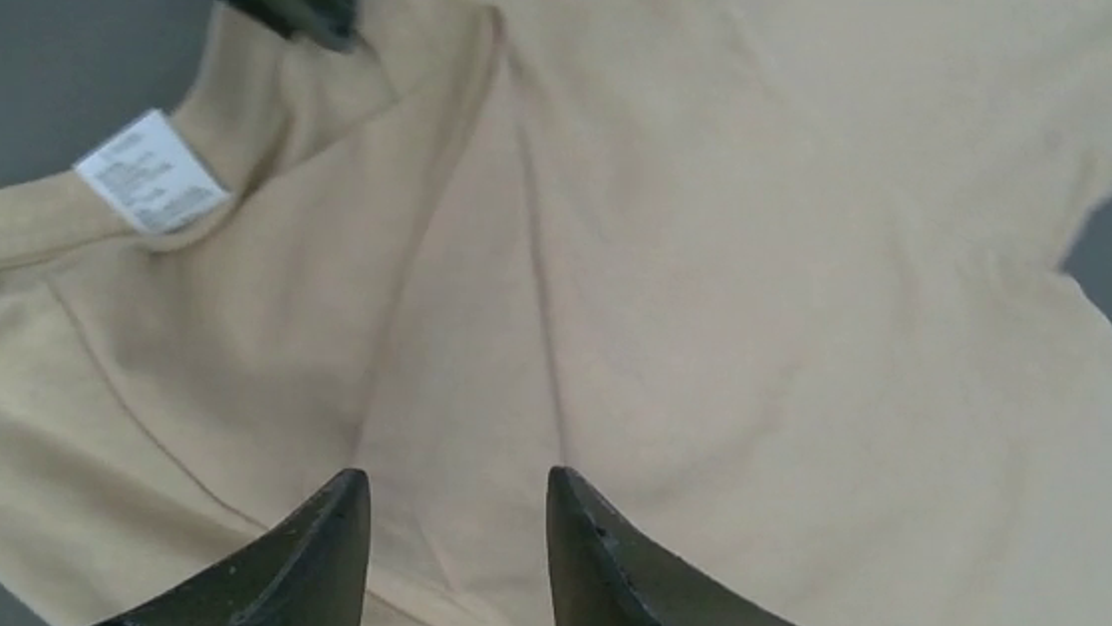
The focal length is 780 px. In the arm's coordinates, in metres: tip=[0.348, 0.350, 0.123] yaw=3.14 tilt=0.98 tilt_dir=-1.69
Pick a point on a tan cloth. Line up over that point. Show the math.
Tan cloth: at (686, 198)
Where the gripper would land: (409, 475)
Offset right in the picture: about 0.093 m
Offset up in the picture: about 0.093 m
Picture right, in the arm's axes = (cos(yaw), sin(yaw)) = (cos(3.14), sin(3.14)) = (-1.000, 0.002)
Picture up, in the arm's axes = (-sin(yaw), cos(yaw)) = (-0.002, -1.000)
Move = offset right * picture right + offset up * picture up = 0.093 * (-1.000, 0.002) + 0.093 * (-0.002, -1.000) = (-0.093, -0.093) m
Goal = tip + move = (0.348, 0.350) + (-0.093, -0.093) = (0.255, 0.257) m
Length of the move = sqrt((-0.093)^2 + (-0.093)^2) = 0.132 m
Lined up already (within 0.02 m)? 0.132 >= 0.02, so no
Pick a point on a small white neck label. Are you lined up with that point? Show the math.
Small white neck label: at (146, 172)
Where the gripper would land: (409, 475)
Offset right in the picture: about -0.080 m
Offset up in the picture: about 0.090 m
Picture right, in the arm's axes = (cos(yaw), sin(yaw)) = (cos(3.14), sin(3.14)) = (-1.000, 0.002)
Picture up, in the arm's axes = (-sin(yaw), cos(yaw)) = (-0.002, -1.000)
Move = offset right * picture right + offset up * picture up = -0.080 * (-1.000, 0.002) + 0.090 * (-0.002, -1.000) = (0.080, -0.090) m
Goal = tip + move = (0.348, 0.350) + (0.080, -0.090) = (0.428, 0.260) m
Length of the move = sqrt(0.080^2 + (-0.090)^2) = 0.120 m
Lined up (within 0.02 m)? 0.120 >= 0.02, so no
